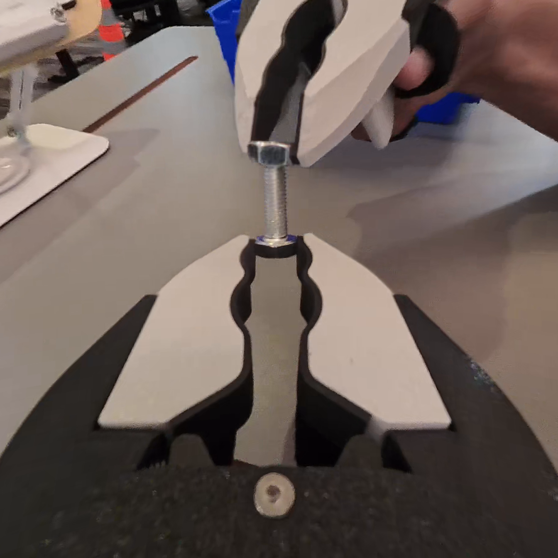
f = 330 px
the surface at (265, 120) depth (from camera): 0.123 meters
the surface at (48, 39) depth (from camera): 0.281 meters
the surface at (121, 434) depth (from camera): 0.063 meters
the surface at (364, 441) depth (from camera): 0.061 meters
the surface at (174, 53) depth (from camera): 0.580 meters
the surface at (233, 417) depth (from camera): 0.074 meters
